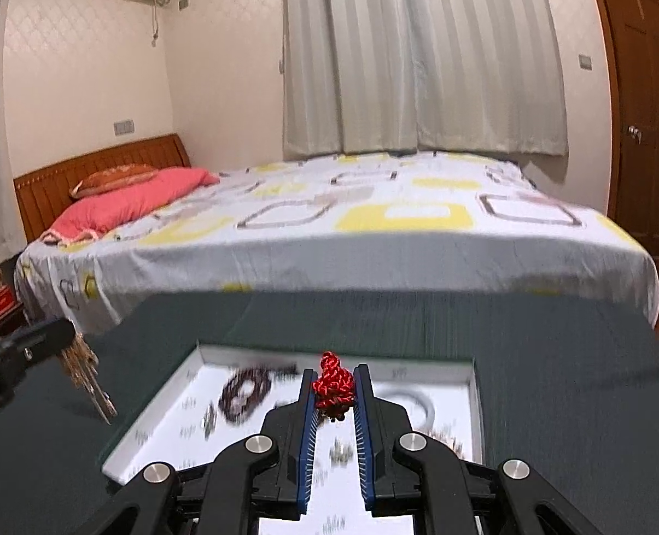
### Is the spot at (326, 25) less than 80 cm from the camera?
No.

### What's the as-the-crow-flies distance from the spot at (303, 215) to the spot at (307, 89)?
The distance is about 134.5 cm.

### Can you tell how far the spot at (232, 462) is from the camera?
Depth: 6.7 cm.

